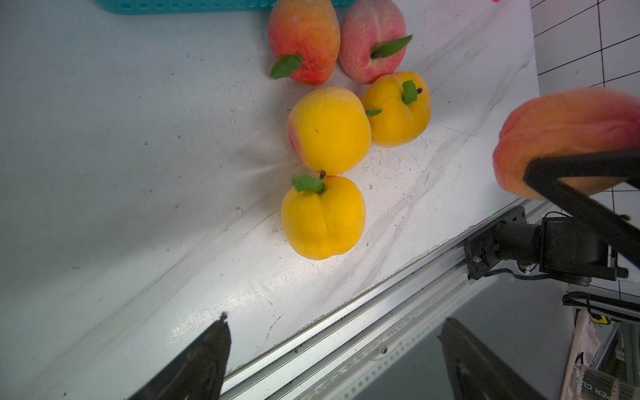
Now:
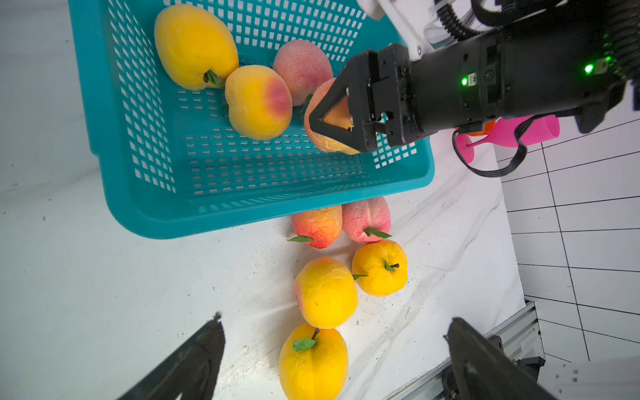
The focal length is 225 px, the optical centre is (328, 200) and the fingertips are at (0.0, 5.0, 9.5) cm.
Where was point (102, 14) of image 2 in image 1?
out of view
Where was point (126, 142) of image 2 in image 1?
out of view
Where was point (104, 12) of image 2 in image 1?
out of view
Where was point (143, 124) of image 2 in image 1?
out of view
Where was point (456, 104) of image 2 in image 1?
out of view
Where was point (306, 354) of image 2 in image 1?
[311, 196]
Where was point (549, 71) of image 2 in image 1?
out of view
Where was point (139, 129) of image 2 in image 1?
out of view
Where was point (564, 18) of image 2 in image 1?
out of view
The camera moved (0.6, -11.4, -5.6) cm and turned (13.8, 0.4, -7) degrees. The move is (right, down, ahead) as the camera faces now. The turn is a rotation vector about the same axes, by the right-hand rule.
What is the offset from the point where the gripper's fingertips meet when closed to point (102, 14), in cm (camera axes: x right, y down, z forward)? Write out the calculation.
In image 1: out of view, so can't triangulate
Estimated depth: about 16.5 cm
Right of the camera: about -16.6 cm
Down from the camera: about -12.8 cm
Offset = (right, down, depth) - fingertips = (-16.6, -12.8, 16.5) - (0.0, 5.0, 9.5) = (-16.6, -17.8, 7.0) cm
Would the fingertips close on that exact spot? no
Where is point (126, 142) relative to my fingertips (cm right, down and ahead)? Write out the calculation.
In image 1: out of view, so can't triangulate
Estimated depth: about 16.5 cm
Right of the camera: about -14.9 cm
Down from the camera: about -4.0 cm
Offset = (right, down, depth) - fingertips = (-14.9, -4.0, 16.5) - (0.0, 5.0, 9.5) = (-14.9, -9.0, 7.0) cm
Would the fingertips close on that exact spot? no
